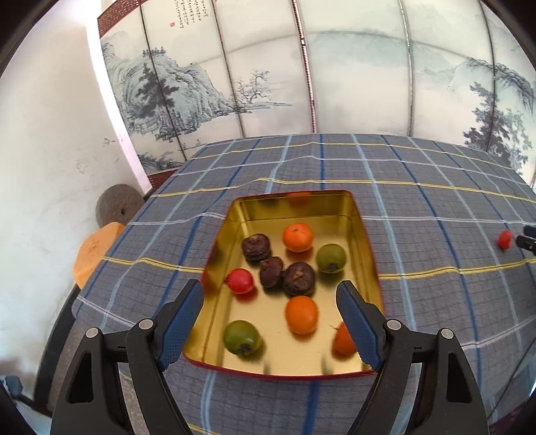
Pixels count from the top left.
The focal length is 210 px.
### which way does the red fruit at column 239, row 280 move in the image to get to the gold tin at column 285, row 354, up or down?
Down.

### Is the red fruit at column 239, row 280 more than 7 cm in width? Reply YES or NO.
NO.

